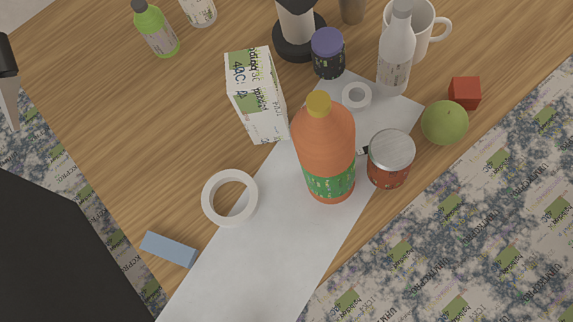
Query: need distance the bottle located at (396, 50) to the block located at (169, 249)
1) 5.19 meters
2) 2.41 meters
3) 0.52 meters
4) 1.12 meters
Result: 3
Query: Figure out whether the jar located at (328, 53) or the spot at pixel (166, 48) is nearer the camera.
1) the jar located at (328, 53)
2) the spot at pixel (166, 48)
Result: 1
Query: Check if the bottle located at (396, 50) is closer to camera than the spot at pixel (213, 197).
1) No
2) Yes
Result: 2
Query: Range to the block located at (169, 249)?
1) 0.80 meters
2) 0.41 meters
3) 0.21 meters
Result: 1
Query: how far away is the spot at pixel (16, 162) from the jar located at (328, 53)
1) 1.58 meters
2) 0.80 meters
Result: 1
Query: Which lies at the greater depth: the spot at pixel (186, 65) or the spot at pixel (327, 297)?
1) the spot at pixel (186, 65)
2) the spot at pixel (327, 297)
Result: 2
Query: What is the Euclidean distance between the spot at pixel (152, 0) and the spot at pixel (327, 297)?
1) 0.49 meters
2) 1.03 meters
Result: 2
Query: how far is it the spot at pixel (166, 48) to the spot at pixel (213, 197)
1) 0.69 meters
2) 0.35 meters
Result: 2
